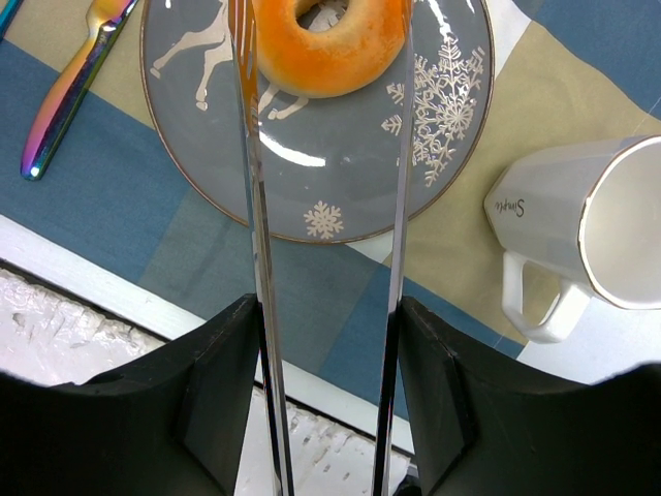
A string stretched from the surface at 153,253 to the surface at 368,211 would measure 14.3 centimetres.
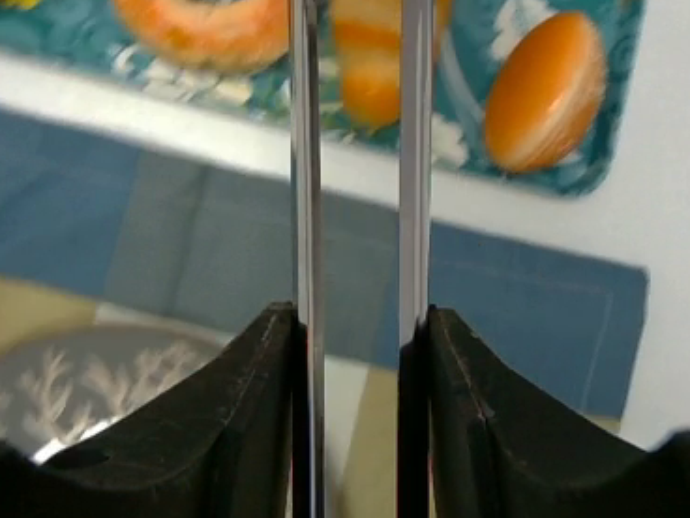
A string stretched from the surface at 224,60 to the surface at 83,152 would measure 8.4 centimetres.
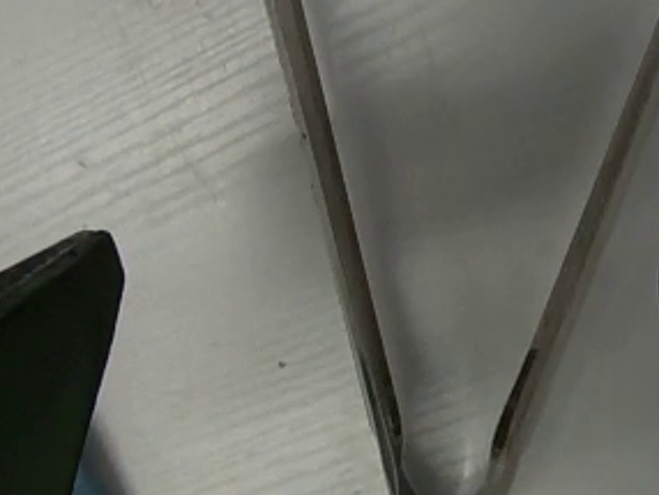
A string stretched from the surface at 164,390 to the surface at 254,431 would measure 2.3 centimetres.
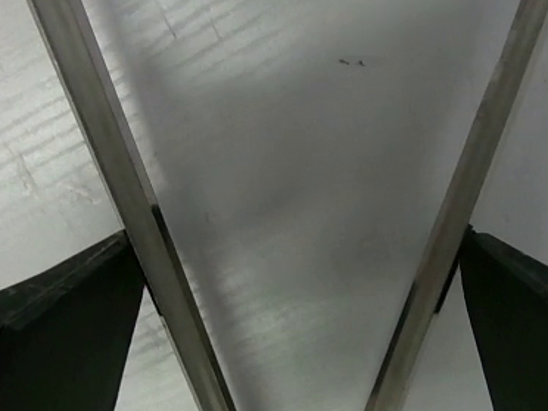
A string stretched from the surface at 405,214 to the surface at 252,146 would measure 4.3 centimetres.
